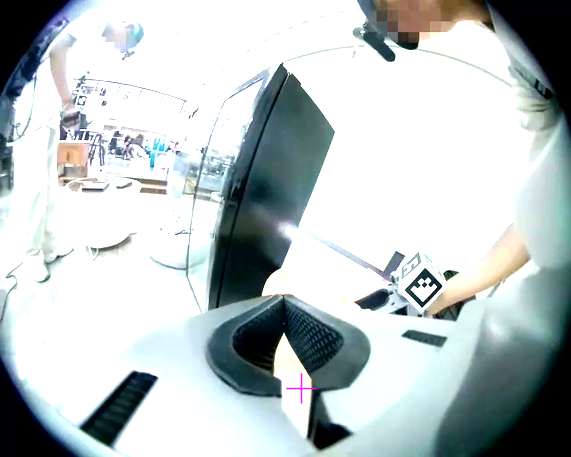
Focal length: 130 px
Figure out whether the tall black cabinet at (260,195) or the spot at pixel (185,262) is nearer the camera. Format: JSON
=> {"estimate": "tall black cabinet at (260,195)"}
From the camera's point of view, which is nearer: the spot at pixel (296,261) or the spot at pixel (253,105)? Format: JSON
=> {"estimate": "spot at pixel (253,105)"}
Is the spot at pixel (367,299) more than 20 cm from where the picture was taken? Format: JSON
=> {"estimate": true}
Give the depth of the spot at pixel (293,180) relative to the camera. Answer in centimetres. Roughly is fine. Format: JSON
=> {"estimate_cm": 48}
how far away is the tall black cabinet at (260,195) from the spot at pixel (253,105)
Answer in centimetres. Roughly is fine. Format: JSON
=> {"estimate_cm": 26}
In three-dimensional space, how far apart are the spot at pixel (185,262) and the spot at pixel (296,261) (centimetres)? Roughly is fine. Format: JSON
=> {"estimate_cm": 76}
